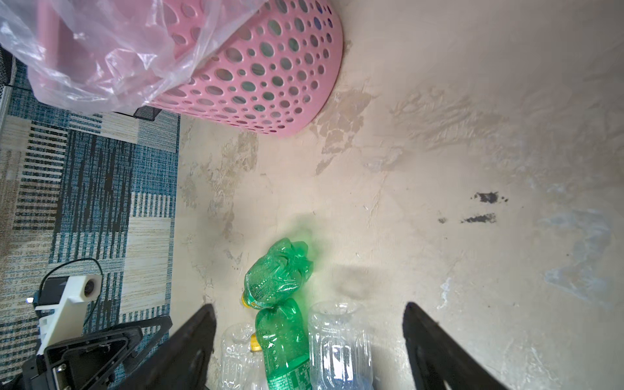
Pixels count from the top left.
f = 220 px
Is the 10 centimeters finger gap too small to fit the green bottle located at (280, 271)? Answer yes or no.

No

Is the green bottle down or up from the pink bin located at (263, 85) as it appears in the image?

down

